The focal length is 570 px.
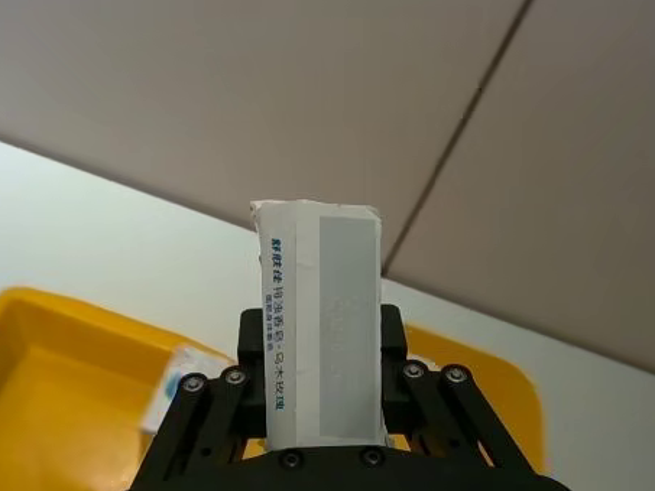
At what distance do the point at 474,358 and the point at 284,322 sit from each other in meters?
0.272

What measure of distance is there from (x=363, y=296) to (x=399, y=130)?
1.030ft

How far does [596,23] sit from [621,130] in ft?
0.260

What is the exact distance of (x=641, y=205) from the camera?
16.89 inches

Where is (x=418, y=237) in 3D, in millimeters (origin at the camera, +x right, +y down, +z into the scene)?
(81, -7, 515)

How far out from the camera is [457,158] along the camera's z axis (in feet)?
1.454

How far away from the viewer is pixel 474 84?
1.296 feet

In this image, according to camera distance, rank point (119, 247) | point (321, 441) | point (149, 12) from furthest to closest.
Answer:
point (119, 247), point (149, 12), point (321, 441)

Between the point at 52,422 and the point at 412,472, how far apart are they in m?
0.360

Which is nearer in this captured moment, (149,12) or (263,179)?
(149,12)

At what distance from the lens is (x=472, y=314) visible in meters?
0.562

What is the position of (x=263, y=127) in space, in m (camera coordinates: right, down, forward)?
(-0.053, -0.096, 0.469)

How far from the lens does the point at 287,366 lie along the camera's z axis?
14.1 cm

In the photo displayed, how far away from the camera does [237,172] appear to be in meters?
0.512

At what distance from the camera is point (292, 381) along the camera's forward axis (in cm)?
14.0

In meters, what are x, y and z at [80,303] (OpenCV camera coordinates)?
(-0.170, 0.040, 0.380)

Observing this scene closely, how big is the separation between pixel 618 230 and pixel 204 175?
351 mm

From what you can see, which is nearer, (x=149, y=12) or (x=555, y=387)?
(x=149, y=12)

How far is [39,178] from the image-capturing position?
526 millimetres

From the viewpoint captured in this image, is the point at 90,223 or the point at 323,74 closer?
the point at 323,74

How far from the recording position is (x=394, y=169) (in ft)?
1.532

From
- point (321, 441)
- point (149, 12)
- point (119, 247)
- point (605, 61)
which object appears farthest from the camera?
point (119, 247)

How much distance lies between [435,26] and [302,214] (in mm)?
279
